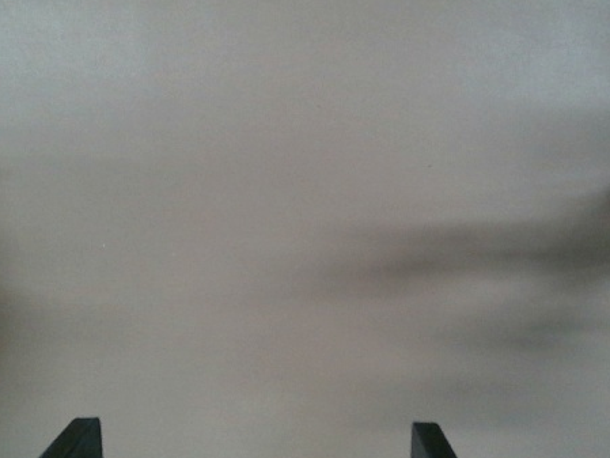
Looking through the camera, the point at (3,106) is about 0.53 m away.
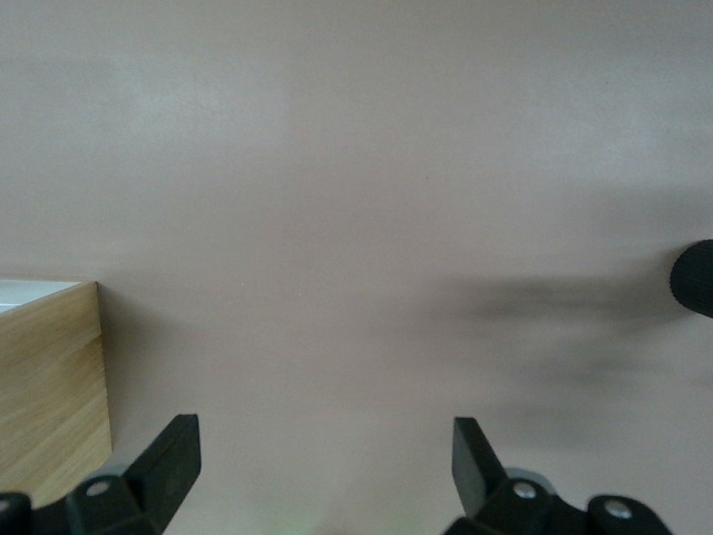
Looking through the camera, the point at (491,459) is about 0.12 m away.
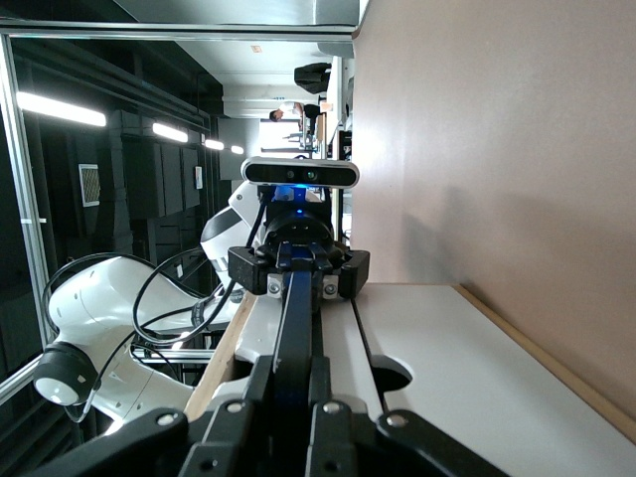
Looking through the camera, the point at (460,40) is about 0.38 m away.
